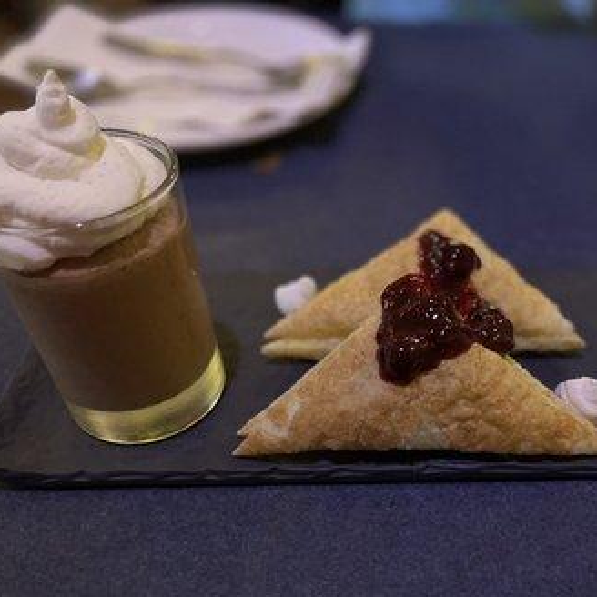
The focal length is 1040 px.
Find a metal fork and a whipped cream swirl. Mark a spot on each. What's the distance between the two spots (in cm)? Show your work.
Metal fork: at (213, 57), depth ≈ 65.6 cm
Whipped cream swirl: at (55, 179), depth ≈ 35.7 cm
Gap in the image plane ≈ 13.0 cm
Depth gap = 65.6 - 35.7 = 29.9 cm
Distance = √(gap in the image plane² + depth gap²) = √(13.0² + 29.9²) = 32.6 cm
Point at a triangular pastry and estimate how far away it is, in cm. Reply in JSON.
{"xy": [417, 408], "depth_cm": 39.5}
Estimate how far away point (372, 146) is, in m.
0.63
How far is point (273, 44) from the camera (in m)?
0.69
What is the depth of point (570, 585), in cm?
37.6
